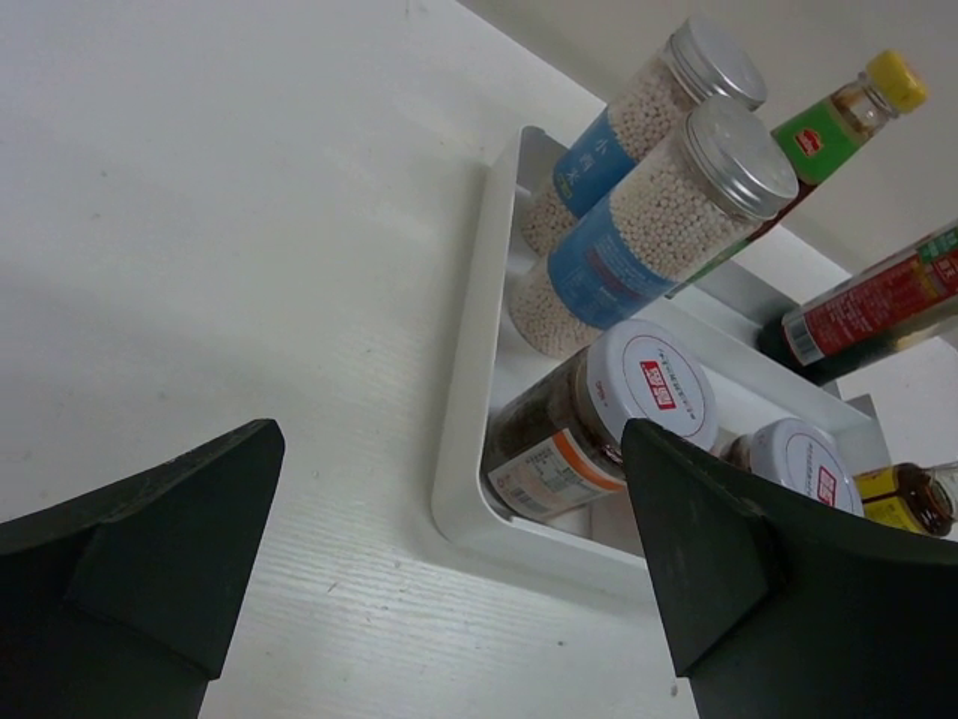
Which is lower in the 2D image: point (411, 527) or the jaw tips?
Point (411, 527)
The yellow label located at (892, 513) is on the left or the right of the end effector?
Right
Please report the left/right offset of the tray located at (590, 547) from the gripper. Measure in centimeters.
Right by 6 cm
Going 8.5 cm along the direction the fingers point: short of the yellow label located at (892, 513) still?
No
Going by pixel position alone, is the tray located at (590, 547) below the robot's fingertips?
Yes
